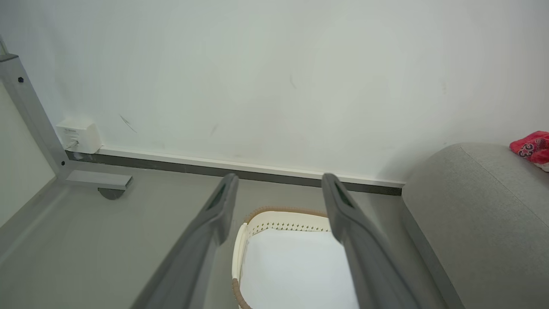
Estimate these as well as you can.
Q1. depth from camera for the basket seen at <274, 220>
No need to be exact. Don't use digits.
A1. Fifty-two centimetres

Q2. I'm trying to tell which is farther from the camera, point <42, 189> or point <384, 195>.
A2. Point <384, 195>

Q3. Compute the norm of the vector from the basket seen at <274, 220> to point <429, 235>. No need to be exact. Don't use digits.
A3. Forty-two centimetres

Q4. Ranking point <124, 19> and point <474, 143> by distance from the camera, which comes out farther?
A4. Point <474, 143>

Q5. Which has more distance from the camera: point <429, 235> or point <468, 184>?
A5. Point <429, 235>

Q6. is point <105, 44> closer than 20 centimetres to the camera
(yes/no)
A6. No

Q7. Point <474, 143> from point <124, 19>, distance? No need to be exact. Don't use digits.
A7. Ninety-four centimetres

